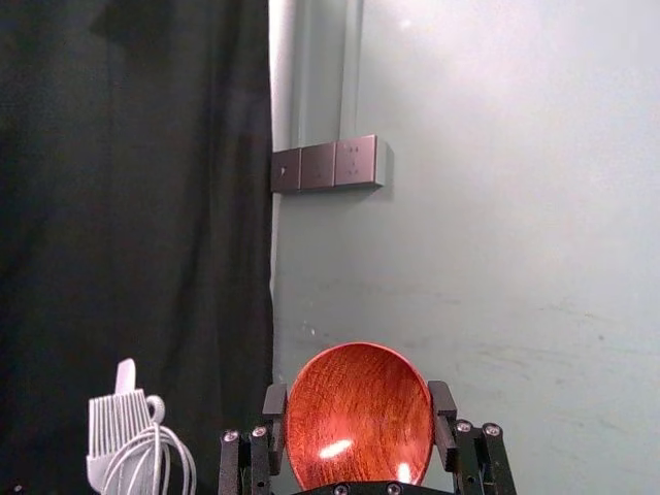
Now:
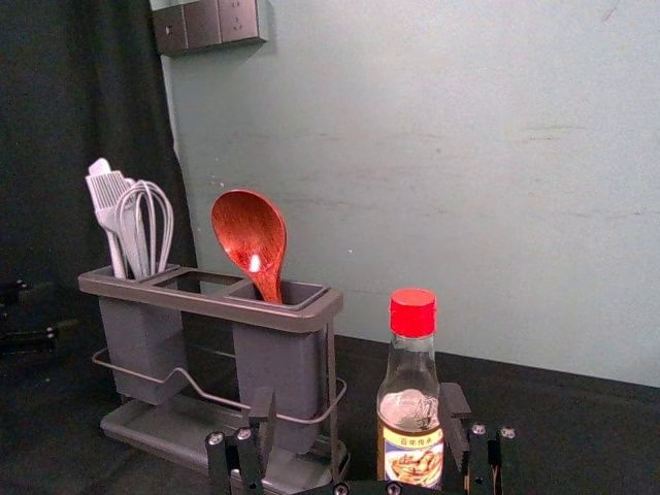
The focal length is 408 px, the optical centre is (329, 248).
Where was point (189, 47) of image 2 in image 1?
[301, 188]
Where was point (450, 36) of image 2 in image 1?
[619, 194]
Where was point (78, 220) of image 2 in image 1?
[157, 354]
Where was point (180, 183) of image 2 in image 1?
[270, 323]
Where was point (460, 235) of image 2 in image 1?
[641, 470]
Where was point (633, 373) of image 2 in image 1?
out of view
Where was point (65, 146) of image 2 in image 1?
[162, 278]
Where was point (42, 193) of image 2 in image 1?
[128, 324]
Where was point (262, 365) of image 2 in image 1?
out of view
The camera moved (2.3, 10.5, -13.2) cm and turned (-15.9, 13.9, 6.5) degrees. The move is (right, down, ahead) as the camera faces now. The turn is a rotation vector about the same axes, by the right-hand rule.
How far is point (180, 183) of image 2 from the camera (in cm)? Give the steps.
Same point in image 1: (270, 323)
Lens distortion: small
With the camera's turn undone = (270, 323) rotated by (15.9, -13.9, -6.5) degrees = (167, 222)
Shift in y = 222 - 183 = 39 px
Pixels from centre = 222 - 248 = -26 px
Depth = (focal length · move down - pixels from centre · move ahead) / shift = (408 · 10.5 - (-26) · (-13.2)) / 39 = (4284 - 343.2) / 39 = 3940.8 / 39 = 101.0 cm
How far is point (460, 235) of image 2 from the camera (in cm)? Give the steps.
Same point in image 1: (641, 470)
Lens distortion: small
With the camera's turn undone = (641, 470) rotated by (15.9, -13.9, -6.5) degrees = (500, 298)
Shift in y = 298 - 235 = 63 px
Pixels from centre = 298 - 248 = 50 px
Depth = (focal length · move down - pixels from centre · move ahead) / shift = (408 · 10.5 - 50 · (-13.2)) / 63 = (4284 - (-660)) / 63 = 4944 / 63 = 78.5 cm
